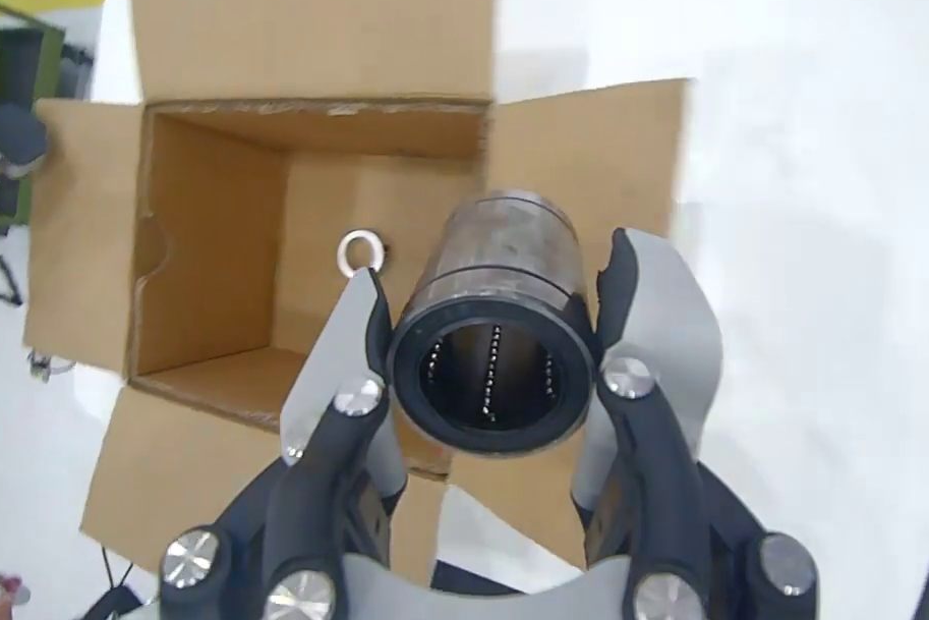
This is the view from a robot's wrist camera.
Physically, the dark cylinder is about 71 mm in length.
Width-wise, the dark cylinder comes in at 41 mm.
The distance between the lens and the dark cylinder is 119 mm.
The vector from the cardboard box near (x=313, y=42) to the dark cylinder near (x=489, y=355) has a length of 277 mm.
